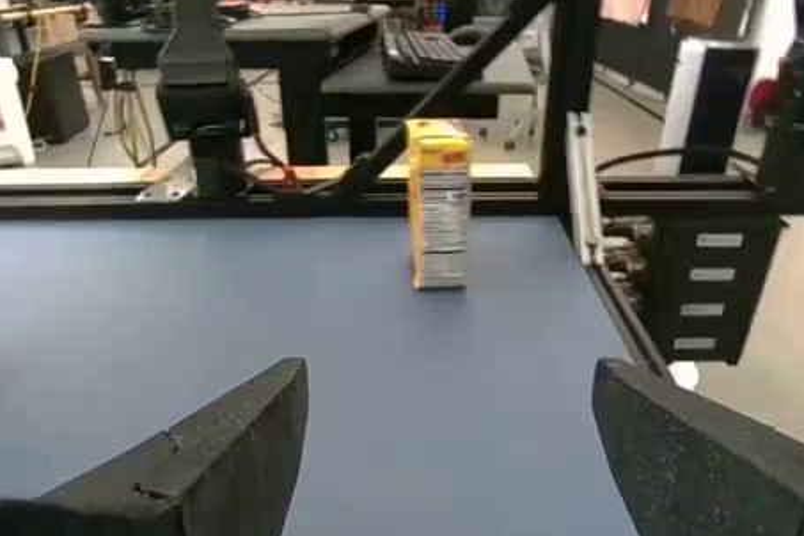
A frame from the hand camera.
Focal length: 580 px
The longest measurement of the yellow box located at (437, 137) is around 13.0 centimetres.
From the image, the width of the yellow box located at (437, 137) is estimated at 4.6 centimetres.
